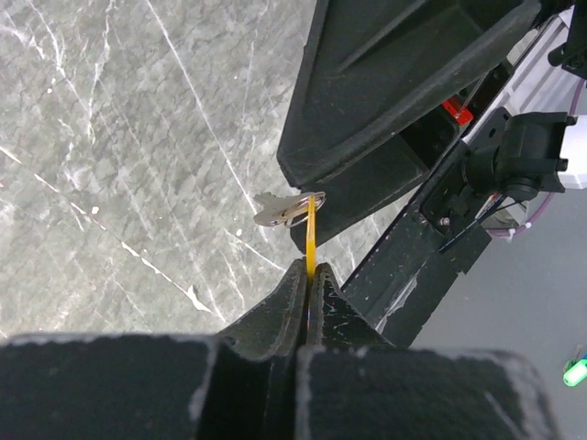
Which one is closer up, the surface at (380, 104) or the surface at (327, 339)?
The surface at (327, 339) sits closer.
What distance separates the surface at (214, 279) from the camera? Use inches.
It's 17.2 inches away.
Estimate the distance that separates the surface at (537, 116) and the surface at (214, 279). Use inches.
roughly 15.0 inches
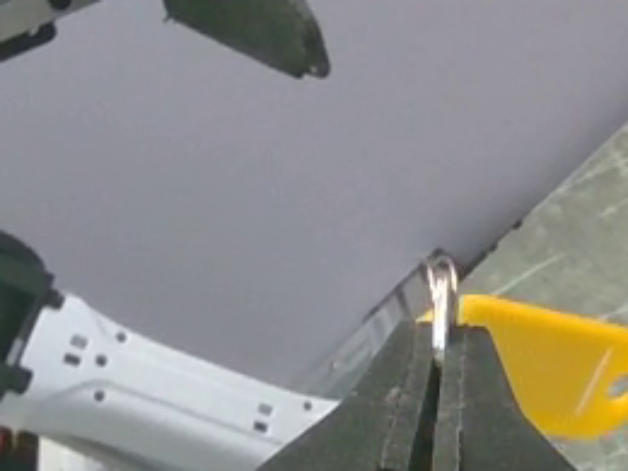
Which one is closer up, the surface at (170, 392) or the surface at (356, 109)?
The surface at (170, 392) sits closer.
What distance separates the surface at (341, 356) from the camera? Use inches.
It's 37.2 inches away.
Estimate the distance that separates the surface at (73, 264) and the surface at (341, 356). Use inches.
roughly 9.5 inches
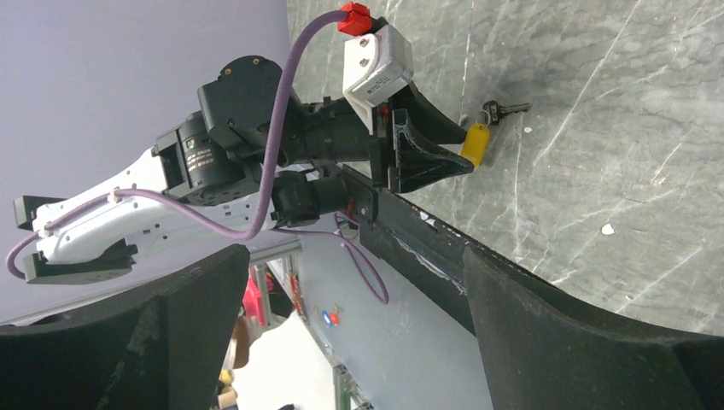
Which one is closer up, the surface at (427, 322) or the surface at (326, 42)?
The surface at (427, 322) sits closer.
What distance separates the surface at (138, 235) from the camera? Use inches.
It's 18.4 inches away.
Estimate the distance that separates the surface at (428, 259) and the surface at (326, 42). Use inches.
roughly 15.7 inches
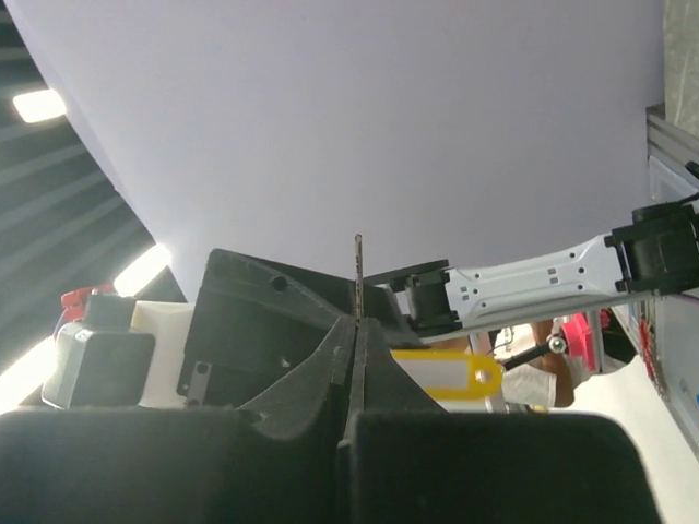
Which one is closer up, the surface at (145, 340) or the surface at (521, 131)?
The surface at (145, 340) sits closer.
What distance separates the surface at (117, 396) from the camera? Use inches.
It's 10.0 inches away.
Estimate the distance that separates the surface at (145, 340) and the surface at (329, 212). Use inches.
roughly 23.5 inches
